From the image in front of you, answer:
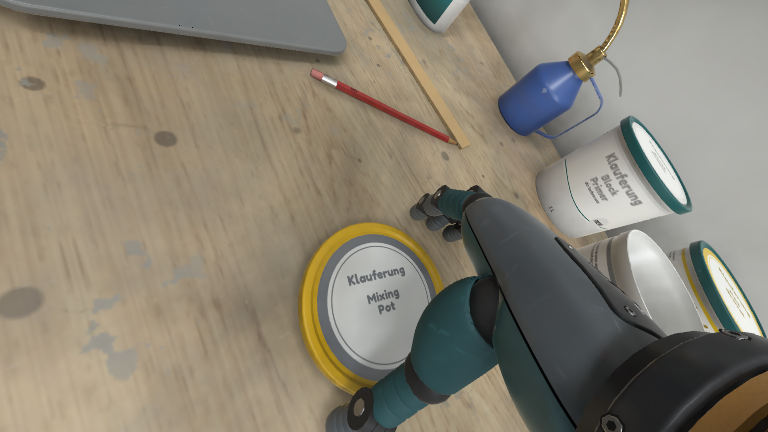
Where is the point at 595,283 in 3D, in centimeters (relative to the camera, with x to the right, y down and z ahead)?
(5.9, 1.9, 8.0)

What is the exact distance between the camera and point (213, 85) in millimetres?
199

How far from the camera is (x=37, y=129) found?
14.0cm

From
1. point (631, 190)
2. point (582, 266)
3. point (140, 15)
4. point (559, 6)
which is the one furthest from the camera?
point (559, 6)

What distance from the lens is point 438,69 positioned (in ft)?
1.260

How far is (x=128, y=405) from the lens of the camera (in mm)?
121

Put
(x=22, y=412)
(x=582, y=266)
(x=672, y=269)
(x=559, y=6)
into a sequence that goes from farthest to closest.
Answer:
(x=559, y=6), (x=672, y=269), (x=22, y=412), (x=582, y=266)

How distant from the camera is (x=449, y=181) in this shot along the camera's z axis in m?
0.302

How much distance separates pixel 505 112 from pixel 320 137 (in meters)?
0.317

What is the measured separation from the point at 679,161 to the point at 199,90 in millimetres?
576

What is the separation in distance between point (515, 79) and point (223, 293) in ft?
1.912

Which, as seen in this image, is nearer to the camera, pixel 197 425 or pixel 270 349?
pixel 197 425

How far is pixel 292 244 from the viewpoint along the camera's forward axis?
18.6 centimetres

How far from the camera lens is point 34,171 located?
0.438ft

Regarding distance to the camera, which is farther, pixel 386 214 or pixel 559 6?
pixel 559 6

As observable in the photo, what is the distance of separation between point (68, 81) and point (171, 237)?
10.1 centimetres

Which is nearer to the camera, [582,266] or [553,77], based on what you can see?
[582,266]

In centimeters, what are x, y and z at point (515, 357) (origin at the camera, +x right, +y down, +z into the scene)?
(3.4, 3.7, 7.4)

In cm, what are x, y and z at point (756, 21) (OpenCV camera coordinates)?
(42.8, -22.3, 32.9)

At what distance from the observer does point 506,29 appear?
20.61 inches

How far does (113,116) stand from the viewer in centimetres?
15.9

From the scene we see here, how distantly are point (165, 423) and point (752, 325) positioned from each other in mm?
537

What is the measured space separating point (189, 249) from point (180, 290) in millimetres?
22
